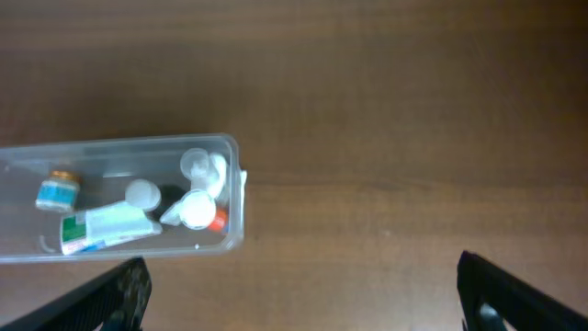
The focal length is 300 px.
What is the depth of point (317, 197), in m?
0.42
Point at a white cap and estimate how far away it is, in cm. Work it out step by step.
Position in the image: (141, 193)
Opposite edges: (138, 207), (148, 181)
Size in pixels = sqrt((148 - 138)^2 + (207 - 181)^2) = 28 px
Real size: about 2.8 cm
Distance from the camera = focal length * real size / size in pixels = 300 * 2.8 / 28 = 30.0 cm
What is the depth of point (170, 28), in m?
0.53
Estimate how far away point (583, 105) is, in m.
0.45
